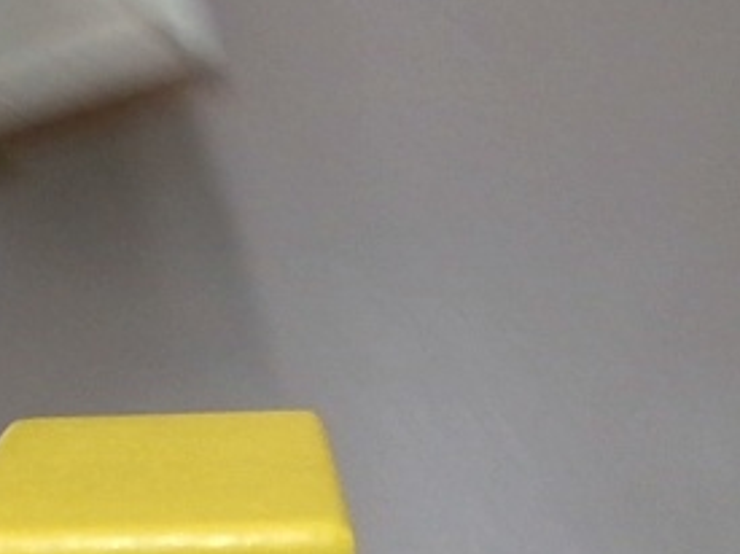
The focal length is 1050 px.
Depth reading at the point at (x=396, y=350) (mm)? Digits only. 437
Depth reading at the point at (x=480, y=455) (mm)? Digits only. 445
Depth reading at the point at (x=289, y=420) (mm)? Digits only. 163
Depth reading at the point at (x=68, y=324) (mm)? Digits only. 421
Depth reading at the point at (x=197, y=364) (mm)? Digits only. 428
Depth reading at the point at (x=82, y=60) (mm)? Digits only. 246
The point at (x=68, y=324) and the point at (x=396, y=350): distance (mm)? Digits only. 136
